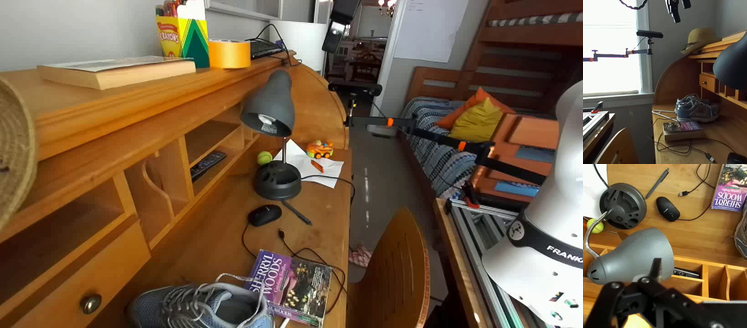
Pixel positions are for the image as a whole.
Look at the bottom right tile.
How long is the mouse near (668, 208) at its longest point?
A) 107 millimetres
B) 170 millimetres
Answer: A) 107 millimetres
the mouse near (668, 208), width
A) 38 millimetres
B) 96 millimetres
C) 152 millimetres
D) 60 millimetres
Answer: D) 60 millimetres
